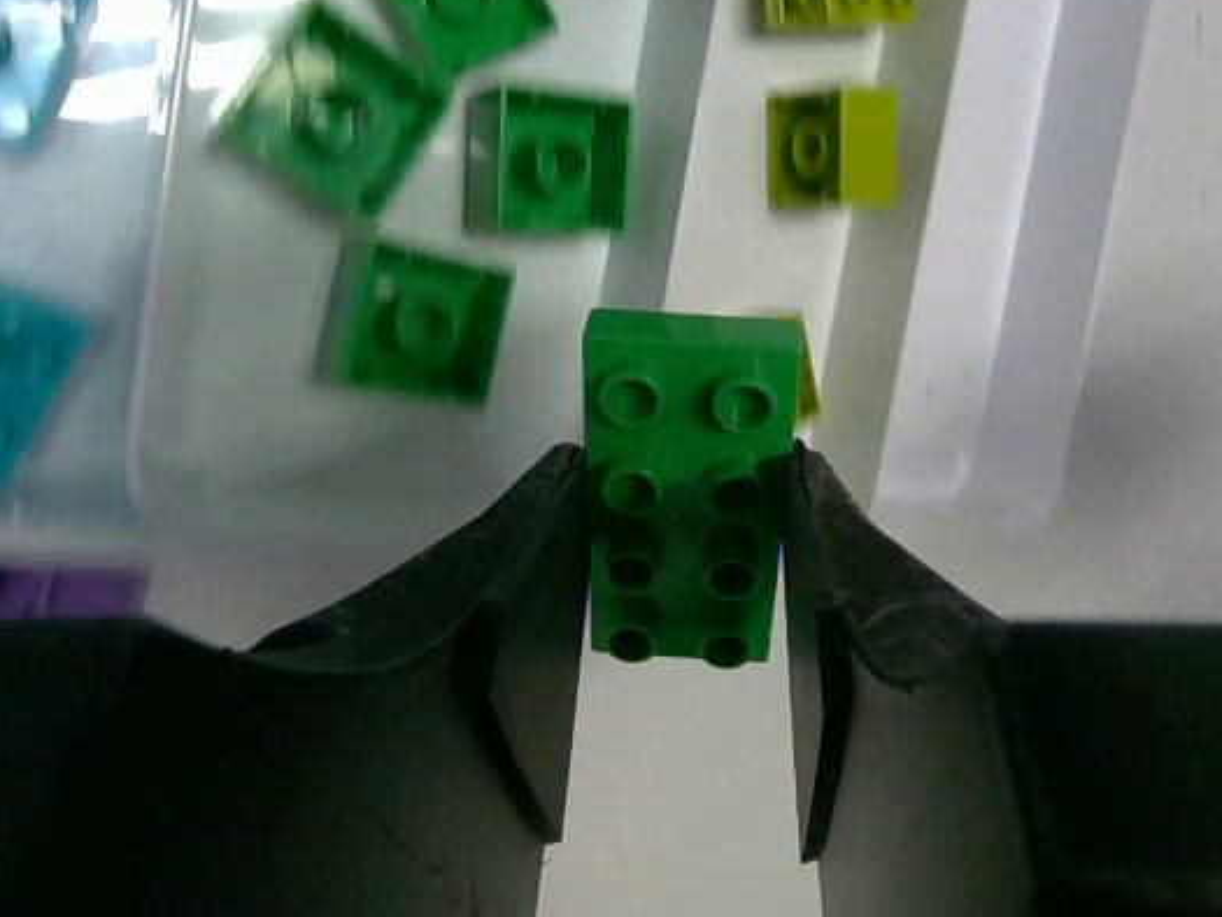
Can the hand, opened 7 centimeters, get around the small green lego near (545,154)? (yes/no)
Answer: yes
Looking at this photo, what's the depth of the small green lego near (545,154)? Measure in cm. Digits only.
Answer: 20
